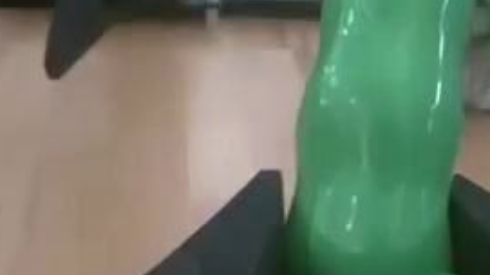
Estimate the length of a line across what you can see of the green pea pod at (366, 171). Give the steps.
Actual size: about 2.6 cm
Edge pixels: (297, 168), (453, 176)
Size in pixels = sqrt((453 - 297)^2 + (176 - 168)^2) = 156 px
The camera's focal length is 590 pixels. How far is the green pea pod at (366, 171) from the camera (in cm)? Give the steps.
Distance from the camera = focal length * actual size / size in pixels = 590 * 2.6 / 156 = 9.8 cm
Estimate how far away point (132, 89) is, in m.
0.451
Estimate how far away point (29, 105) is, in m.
0.417
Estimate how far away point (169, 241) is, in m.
0.338
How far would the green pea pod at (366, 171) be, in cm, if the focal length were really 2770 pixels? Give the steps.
Distance from the camera = focal length * actual size / size in pixels = 2770 * 2.6 / 156 = 46.2 cm
